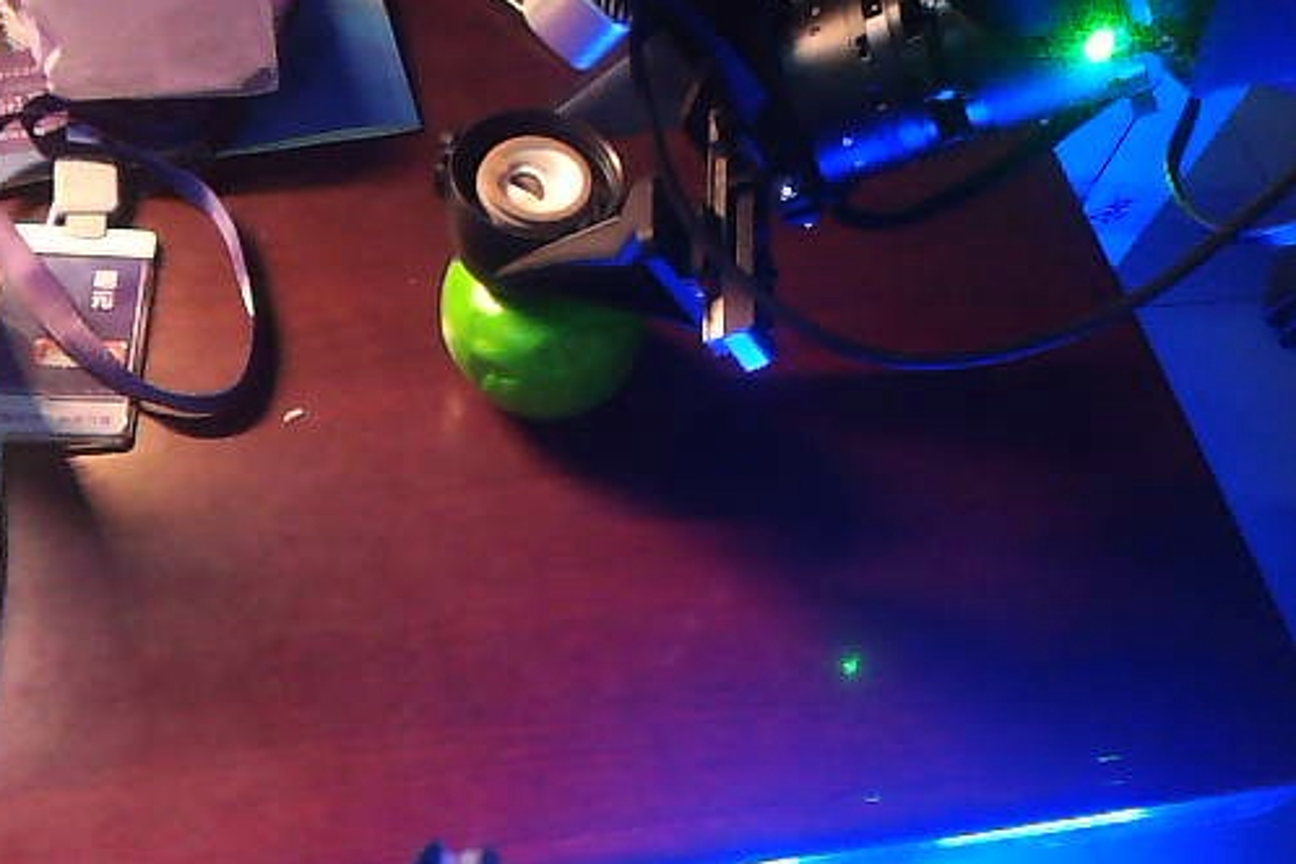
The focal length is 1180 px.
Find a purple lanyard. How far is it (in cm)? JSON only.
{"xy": [24, 274], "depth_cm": 49.0}
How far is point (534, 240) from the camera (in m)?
0.395
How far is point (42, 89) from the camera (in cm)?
54.6
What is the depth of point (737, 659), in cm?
44.0
